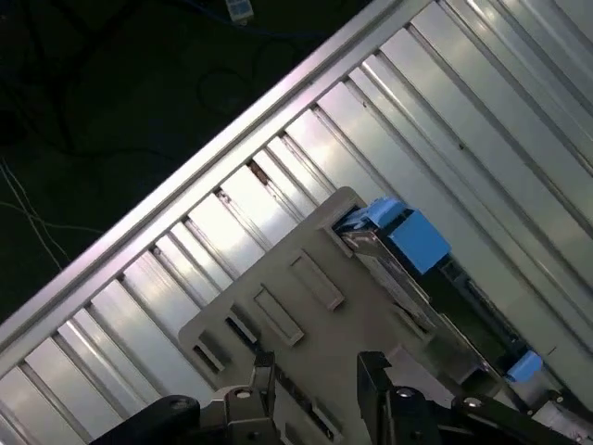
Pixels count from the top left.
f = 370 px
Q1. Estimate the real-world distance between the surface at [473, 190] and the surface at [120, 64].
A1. roughly 118.1 centimetres

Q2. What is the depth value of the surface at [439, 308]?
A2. roughly 18.5 centimetres

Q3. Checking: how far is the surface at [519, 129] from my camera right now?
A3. roughly 34.7 centimetres

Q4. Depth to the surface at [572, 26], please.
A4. roughly 35.0 centimetres

